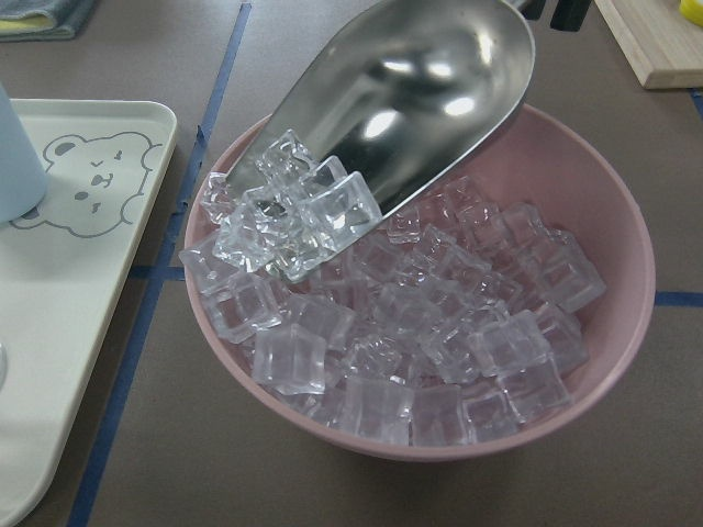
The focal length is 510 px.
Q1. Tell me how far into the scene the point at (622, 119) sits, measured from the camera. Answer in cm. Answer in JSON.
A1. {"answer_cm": 40.4}

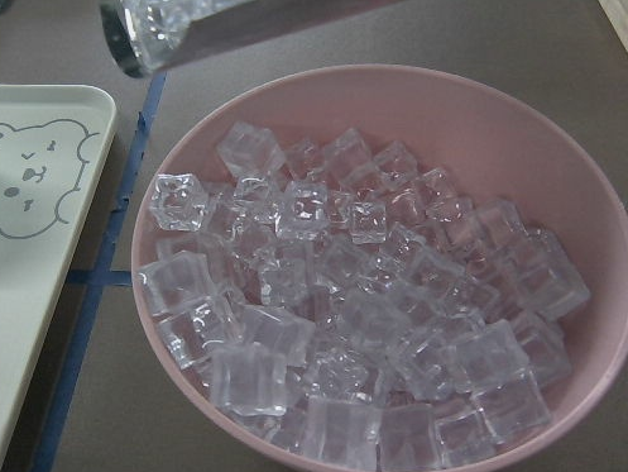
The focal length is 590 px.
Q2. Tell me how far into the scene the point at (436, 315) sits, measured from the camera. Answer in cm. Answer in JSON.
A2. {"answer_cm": 25.7}

